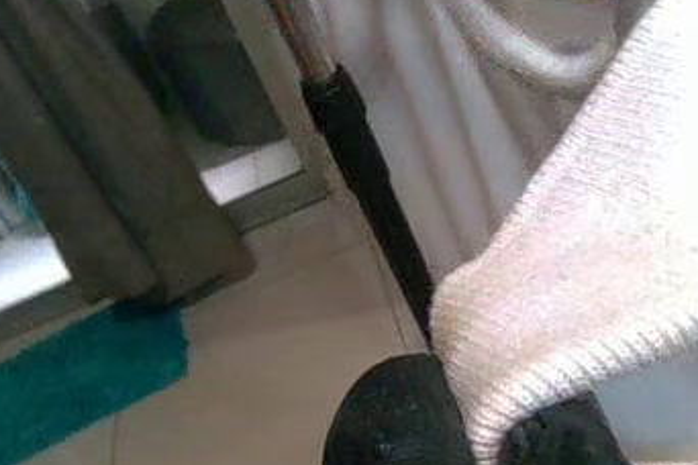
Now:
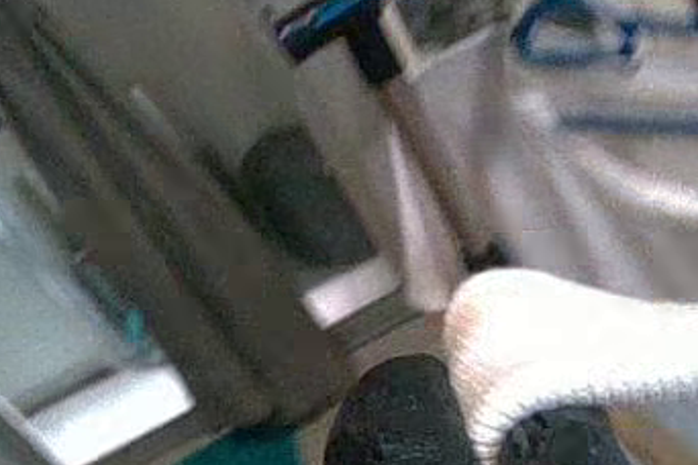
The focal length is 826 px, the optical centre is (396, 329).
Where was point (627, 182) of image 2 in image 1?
[494, 28]
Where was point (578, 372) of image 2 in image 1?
moved
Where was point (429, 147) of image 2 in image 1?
out of view
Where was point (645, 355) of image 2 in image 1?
moved
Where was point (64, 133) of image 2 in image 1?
out of view
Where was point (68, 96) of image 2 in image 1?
out of view
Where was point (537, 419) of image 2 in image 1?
on the gripper
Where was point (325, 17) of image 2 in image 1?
out of view
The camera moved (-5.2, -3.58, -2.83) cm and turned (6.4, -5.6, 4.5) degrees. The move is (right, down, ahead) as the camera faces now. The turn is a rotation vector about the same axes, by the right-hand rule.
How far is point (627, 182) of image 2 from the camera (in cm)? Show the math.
In image 1: (494, 28)
Lens distortion: small
Without the rotation = (494, 28) rotated by (-6.4, 5.6, -4.5) degrees = (552, 116)
Shift in x = 552 - 627 = -75 px
Pixels from centre = 552 - 396 = 156 px
Depth = (focal length * move right - pixels from centre * move ahead) / shift = (826 * (-5.2) - 156 * (-2.83)) / (-75) = (-4295.2 - (-441.48)) / (-75) = -3853.72 / (-75) = 51.4 cm
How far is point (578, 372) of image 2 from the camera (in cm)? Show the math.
In image 1: it moved, so can't triangulate
Estimated depth ~ 8.1 cm
